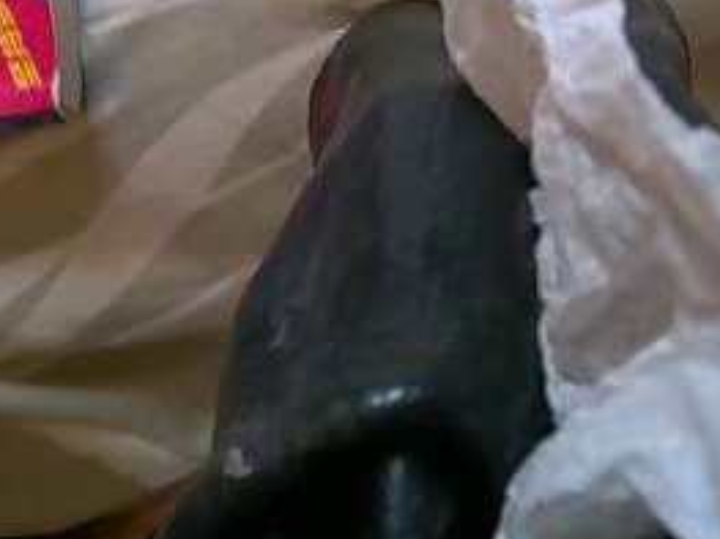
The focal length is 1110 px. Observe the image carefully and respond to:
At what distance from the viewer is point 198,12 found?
255 millimetres

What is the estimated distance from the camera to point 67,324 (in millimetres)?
299

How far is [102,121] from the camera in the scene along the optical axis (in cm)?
26.9

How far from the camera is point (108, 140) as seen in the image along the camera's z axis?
272mm

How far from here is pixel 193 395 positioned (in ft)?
1.007

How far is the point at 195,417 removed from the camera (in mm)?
309

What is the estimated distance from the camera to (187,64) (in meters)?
0.261

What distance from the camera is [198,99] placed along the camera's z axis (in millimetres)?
266
